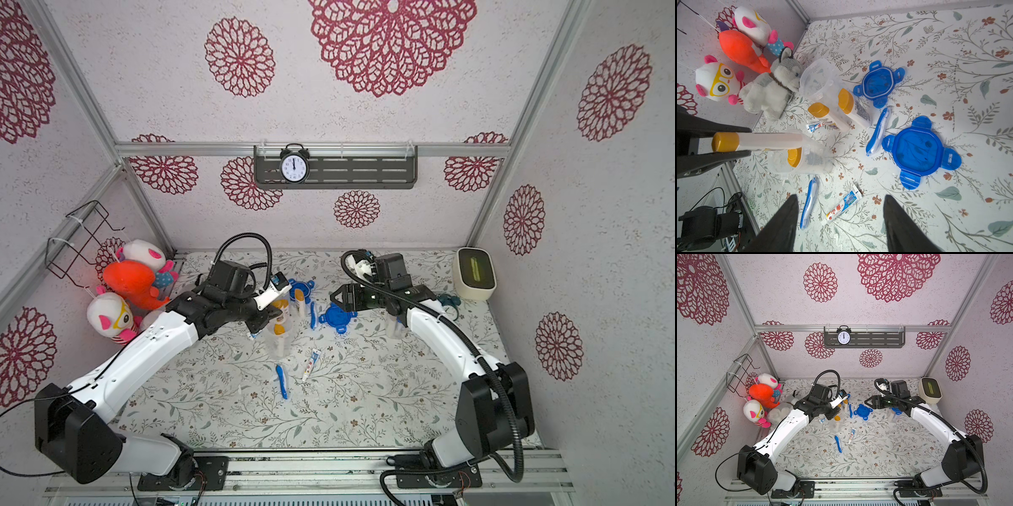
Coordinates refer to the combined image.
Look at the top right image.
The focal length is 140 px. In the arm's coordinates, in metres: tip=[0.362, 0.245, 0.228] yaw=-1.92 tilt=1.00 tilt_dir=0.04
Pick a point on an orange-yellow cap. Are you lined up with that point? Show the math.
Orange-yellow cap: pixel (726, 142)
Going straight down, the gripper lands at: (900, 197)
Offset right in the picture ≈ -0.150 m
Offset up in the picture ≈ 0.057 m
Picture right, in the arm's axes = (cos(yaw), sin(yaw)) = (cos(-1.92), sin(-1.92)) = (-0.342, -0.940)
Picture up, in the arm's axes = (-sin(yaw), cos(yaw)) = (0.940, -0.342)
Move = offset right × picture right + offset up × picture up = -0.150 × (-0.342, -0.940) + 0.057 × (0.940, -0.342) = (0.105, 0.122) m
Goal = tip + move = (0.362, 0.245) + (0.105, 0.122) = (0.467, 0.367) m
Length of the move = √(0.105² + 0.122²) = 0.161 m
Lined up (within 0.02 m)? 0.161 ≥ 0.02, so no
